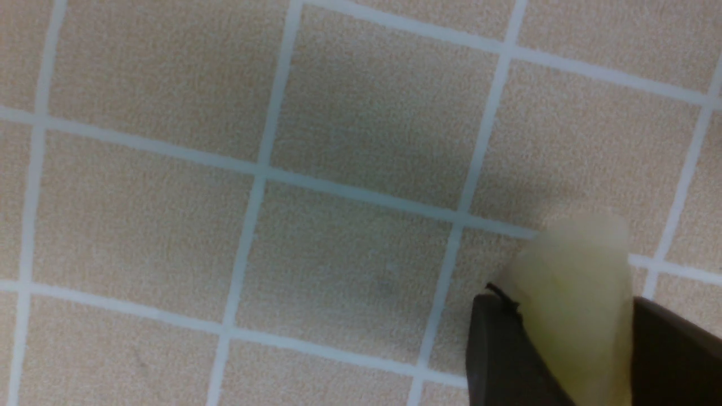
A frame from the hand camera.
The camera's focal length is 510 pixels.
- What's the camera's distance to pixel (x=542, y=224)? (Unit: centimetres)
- Pixel (x=542, y=224) sits about 11.3 cm away.
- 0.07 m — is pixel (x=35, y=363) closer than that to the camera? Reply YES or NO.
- NO.
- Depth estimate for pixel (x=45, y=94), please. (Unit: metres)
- Maybe 0.108 m.
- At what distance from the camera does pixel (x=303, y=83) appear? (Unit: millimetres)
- About 108 mm.
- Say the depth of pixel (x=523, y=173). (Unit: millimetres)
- Close to 112 mm.
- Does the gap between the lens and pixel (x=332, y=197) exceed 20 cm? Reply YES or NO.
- NO.
